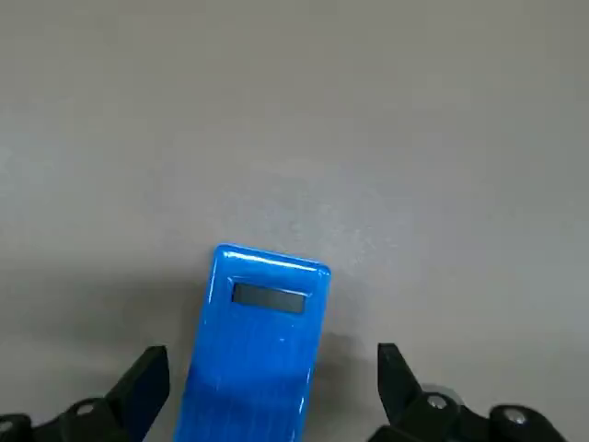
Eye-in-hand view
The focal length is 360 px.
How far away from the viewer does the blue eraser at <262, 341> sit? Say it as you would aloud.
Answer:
One hundred forty-eight millimetres.
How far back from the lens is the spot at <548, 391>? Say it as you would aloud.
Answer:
One hundred ninety millimetres.
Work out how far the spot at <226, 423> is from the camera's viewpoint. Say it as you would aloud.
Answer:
One hundred forty-four millimetres.
